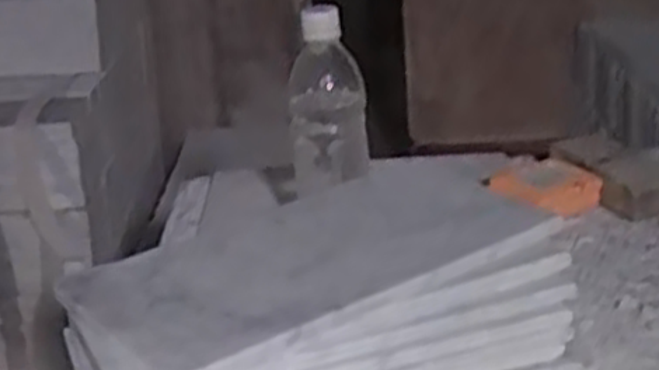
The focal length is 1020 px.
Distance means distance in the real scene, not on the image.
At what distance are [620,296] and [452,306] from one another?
225 millimetres

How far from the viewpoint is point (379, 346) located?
623 millimetres

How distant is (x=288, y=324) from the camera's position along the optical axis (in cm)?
58.8

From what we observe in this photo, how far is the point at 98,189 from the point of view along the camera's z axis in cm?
203.1

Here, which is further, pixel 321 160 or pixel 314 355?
pixel 321 160

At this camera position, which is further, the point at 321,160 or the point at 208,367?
the point at 321,160

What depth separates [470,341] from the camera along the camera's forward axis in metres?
0.648

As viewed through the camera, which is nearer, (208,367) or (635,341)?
(208,367)

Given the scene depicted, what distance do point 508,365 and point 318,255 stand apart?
0.144 m

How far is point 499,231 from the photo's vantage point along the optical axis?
0.659 metres

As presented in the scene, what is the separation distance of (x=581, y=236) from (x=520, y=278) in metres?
0.262

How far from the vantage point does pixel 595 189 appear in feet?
3.175

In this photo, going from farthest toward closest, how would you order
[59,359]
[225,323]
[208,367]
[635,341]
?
1. [59,359]
2. [635,341]
3. [225,323]
4. [208,367]

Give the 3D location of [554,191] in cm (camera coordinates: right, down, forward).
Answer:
(21.9, 0.7, 100.2)

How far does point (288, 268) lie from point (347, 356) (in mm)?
83

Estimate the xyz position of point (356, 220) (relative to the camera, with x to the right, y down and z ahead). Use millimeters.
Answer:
(19, 25, 713)

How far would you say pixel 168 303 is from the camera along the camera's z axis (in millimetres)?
622

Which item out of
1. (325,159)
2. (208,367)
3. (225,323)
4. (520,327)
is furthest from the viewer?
(325,159)

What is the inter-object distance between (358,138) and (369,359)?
0.285 m

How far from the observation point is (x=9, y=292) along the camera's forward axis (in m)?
1.867

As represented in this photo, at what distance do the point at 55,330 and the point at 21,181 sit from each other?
282 mm

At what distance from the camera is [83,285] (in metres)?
0.664

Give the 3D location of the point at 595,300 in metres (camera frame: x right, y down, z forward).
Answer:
(0.205, 0.090, 0.792)
